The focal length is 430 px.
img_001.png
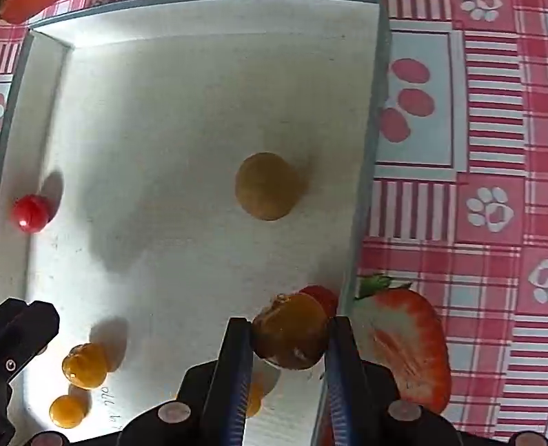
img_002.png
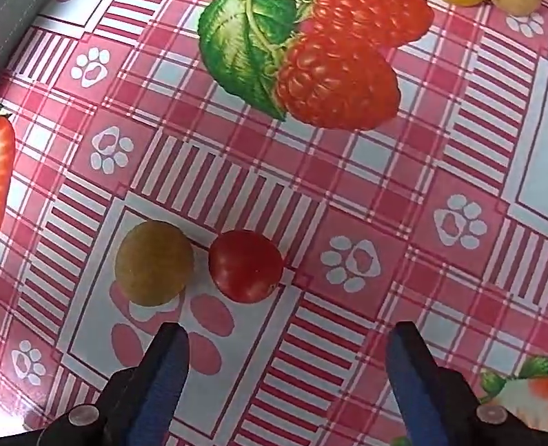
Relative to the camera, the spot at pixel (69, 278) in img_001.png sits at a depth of 0.22m.
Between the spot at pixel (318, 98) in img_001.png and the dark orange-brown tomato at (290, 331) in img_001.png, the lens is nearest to the dark orange-brown tomato at (290, 331) in img_001.png.
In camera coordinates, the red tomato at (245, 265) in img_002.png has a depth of 0.12m.
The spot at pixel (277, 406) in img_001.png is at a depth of 0.18m.
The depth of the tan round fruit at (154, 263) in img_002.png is 0.12m.
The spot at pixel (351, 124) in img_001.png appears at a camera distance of 0.17m.
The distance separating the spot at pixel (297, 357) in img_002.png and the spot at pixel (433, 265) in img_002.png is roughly 0.05m.
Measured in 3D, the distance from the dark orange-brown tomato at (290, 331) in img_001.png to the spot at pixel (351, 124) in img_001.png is 0.10m.
